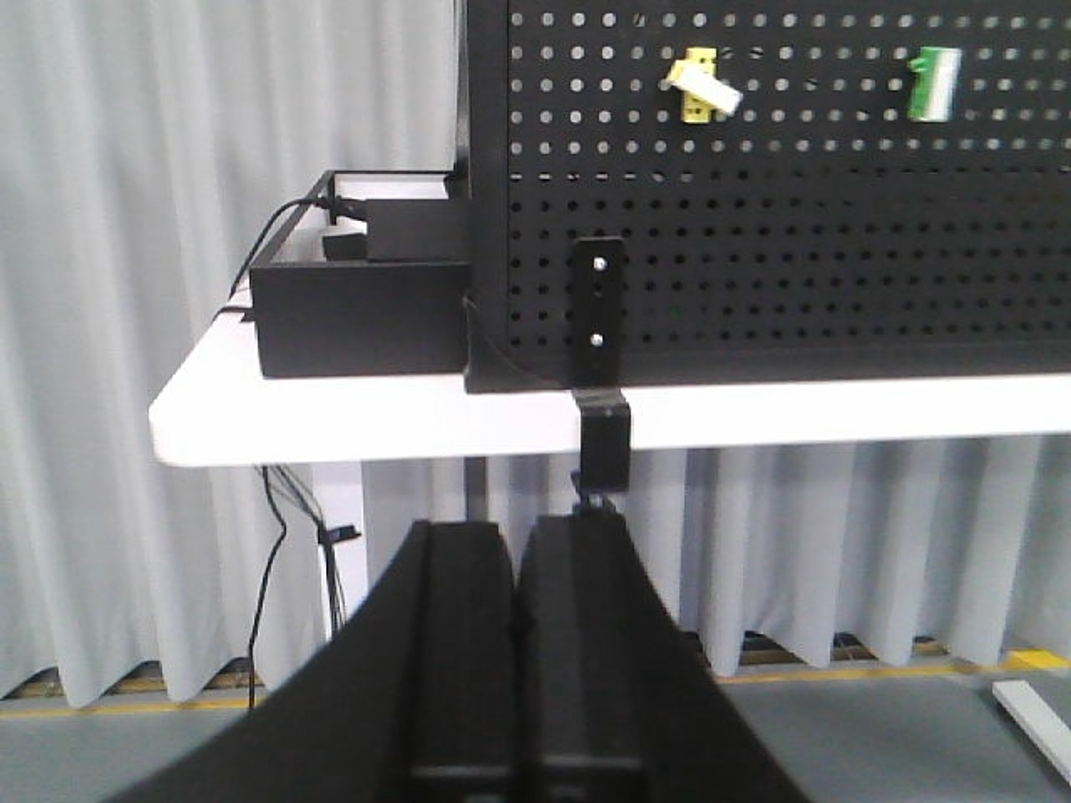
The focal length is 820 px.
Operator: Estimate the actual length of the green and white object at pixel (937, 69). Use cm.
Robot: 3.8
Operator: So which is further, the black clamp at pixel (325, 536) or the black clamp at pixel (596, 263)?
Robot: black clamp at pixel (325, 536)
